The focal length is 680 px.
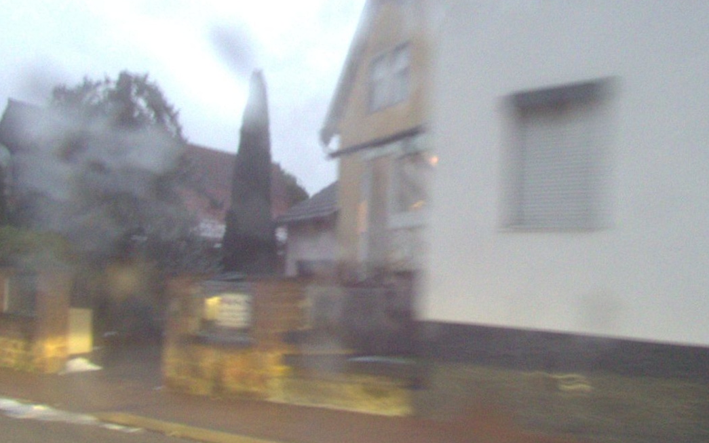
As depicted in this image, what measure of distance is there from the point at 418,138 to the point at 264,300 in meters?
3.85

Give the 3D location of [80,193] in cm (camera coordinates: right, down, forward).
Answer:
(-726, -71, 1827)

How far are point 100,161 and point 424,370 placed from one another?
14.5 metres

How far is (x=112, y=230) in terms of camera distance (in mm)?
18621

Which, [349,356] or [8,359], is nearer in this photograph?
[349,356]

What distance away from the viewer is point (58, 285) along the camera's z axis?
1181 cm

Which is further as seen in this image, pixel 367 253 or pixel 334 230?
pixel 334 230

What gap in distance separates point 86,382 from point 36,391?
3.66 feet

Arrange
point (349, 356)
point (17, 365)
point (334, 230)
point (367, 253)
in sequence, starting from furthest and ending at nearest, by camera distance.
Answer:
point (334, 230) > point (367, 253) > point (17, 365) > point (349, 356)

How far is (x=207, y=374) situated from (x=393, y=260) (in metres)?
4.19

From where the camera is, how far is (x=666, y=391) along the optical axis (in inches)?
214

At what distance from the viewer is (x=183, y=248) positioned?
19.3 m

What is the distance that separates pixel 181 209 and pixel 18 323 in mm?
8993

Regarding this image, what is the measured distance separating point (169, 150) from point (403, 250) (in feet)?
31.9

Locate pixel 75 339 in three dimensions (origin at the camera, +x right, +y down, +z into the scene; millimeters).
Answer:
(-5149, 2130, 12514)

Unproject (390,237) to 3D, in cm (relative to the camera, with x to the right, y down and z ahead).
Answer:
(66, 27, 1214)

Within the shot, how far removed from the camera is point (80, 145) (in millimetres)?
18083

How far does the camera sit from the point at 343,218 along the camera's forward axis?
16.4m

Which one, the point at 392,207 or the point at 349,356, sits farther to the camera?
the point at 392,207

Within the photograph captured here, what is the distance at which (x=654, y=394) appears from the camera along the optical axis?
18.2 feet

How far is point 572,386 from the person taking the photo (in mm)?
5957

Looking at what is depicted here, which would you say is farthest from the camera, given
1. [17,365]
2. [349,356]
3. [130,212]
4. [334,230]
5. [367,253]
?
[130,212]

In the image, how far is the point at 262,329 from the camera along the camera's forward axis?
8.54 m
